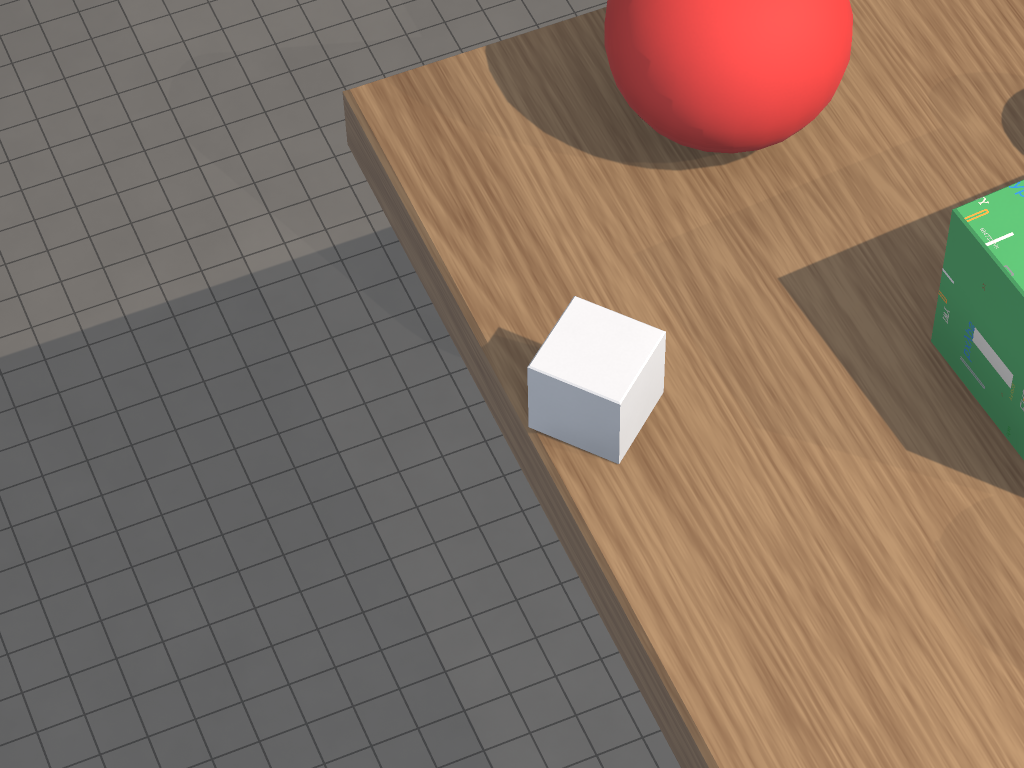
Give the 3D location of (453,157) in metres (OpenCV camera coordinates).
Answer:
(-0.019, -0.074, 0.912)

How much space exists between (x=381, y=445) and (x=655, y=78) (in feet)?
3.629

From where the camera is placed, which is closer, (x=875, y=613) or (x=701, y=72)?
(x=875, y=613)

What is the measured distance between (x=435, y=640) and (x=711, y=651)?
1.074m

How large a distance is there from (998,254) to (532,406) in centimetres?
14.4

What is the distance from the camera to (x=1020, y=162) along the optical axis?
90.6 centimetres

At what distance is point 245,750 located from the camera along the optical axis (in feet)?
5.942

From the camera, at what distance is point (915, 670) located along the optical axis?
0.790 meters

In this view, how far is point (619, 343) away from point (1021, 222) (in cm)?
12.1

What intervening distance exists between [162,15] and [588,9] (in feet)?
1.107

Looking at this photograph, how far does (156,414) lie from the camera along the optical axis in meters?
1.978

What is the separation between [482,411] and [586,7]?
0.407 meters

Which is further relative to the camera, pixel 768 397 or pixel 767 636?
pixel 768 397

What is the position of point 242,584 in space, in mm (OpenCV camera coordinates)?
(-182, 135, 1889)

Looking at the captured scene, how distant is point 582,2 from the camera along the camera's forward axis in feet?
7.283

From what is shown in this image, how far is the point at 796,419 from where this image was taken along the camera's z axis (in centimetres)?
84.5

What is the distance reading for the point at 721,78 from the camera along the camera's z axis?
2.821ft

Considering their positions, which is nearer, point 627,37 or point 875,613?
point 875,613

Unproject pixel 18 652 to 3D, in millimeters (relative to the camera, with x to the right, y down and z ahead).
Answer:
(-328, 178, 1860)

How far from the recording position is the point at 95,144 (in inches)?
84.12

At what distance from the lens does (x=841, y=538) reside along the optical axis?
0.818 metres
